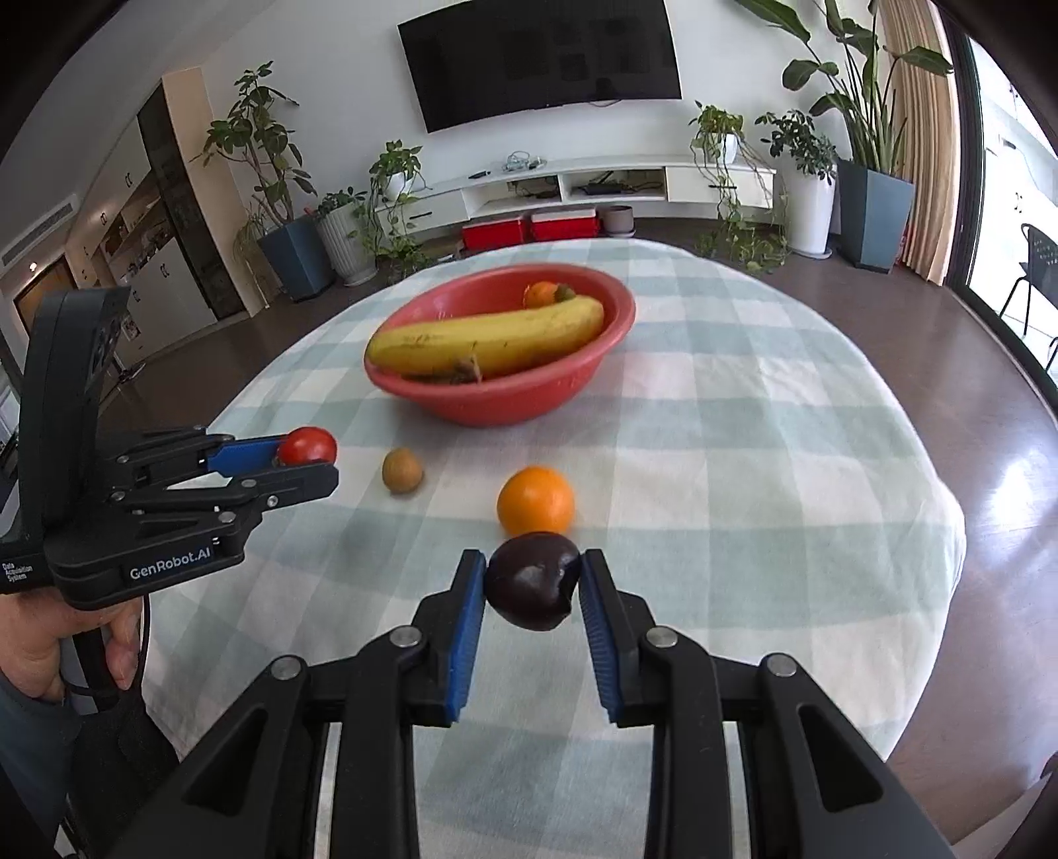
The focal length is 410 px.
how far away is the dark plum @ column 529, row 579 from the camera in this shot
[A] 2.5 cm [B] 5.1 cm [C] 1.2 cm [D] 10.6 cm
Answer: [D] 10.6 cm
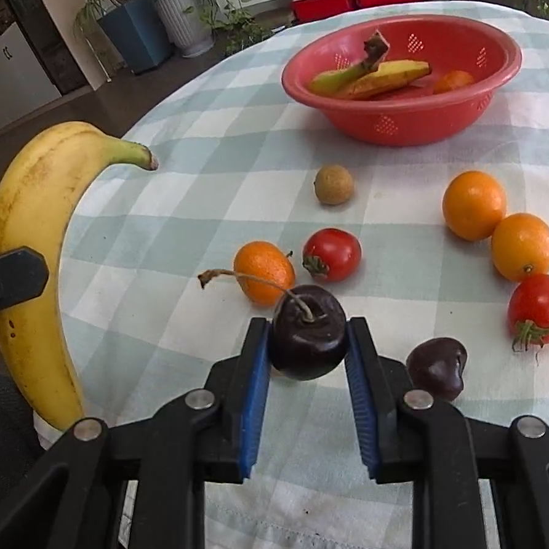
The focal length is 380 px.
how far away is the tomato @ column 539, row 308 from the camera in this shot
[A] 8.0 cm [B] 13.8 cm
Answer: [B] 13.8 cm
